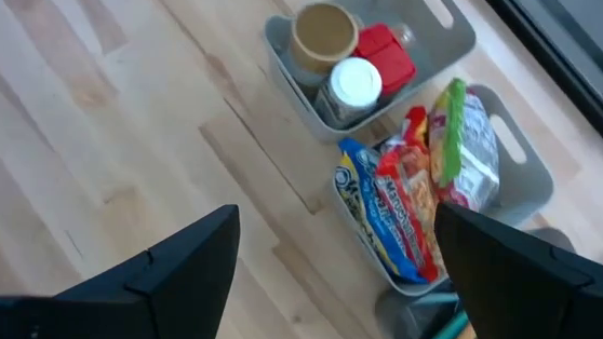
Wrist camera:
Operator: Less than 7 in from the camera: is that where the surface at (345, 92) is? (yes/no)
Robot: no
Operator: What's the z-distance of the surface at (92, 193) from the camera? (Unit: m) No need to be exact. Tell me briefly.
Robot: Relative to the camera, the surface at (92, 193) sits at a depth of 0.37 m.
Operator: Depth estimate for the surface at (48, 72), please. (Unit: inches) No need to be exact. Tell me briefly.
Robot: The surface at (48, 72) lies at roughly 15 in from the camera.
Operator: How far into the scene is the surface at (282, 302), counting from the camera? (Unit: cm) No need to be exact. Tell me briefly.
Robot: In camera coordinates, the surface at (282, 302) has a depth of 37 cm.
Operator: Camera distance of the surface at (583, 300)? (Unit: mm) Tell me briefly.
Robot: From where the picture was taken, the surface at (583, 300) is about 55 mm away.
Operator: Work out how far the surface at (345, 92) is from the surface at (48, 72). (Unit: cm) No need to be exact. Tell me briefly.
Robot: Going straight from the surface at (345, 92) to the surface at (48, 72) covers 33 cm.
